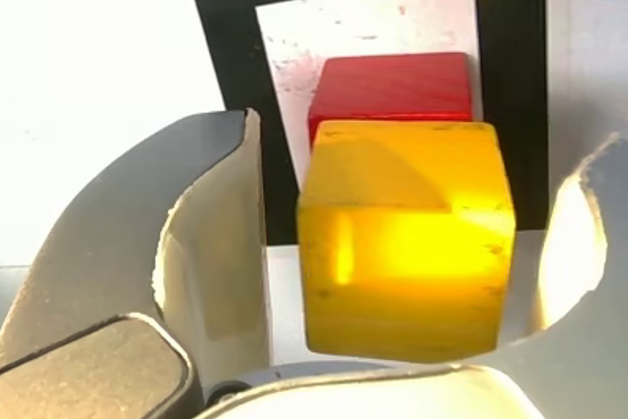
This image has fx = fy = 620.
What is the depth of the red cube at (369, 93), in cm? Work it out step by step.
True span ~ 4.1 cm
Endpoints: (312, 103), (468, 78)
Apparent span = sqrt((468 - 312)**2 + (103 - 78)**2) = 158 px
Distance from the camera = focal length * true span / apparent span = 620 * 4.1 / 158 = 16.1 cm
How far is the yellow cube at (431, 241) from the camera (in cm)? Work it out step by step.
True span ~ 4.0 cm
Endpoints: (298, 241), (513, 241)
Apparent span = 513 - 298 = 215 px
Distance from the camera = focal length * true span / apparent span = 620 * 4.0 / 215 = 11.5 cm
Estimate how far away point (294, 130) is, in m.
0.203
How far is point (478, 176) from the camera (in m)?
0.120
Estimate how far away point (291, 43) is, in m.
0.187
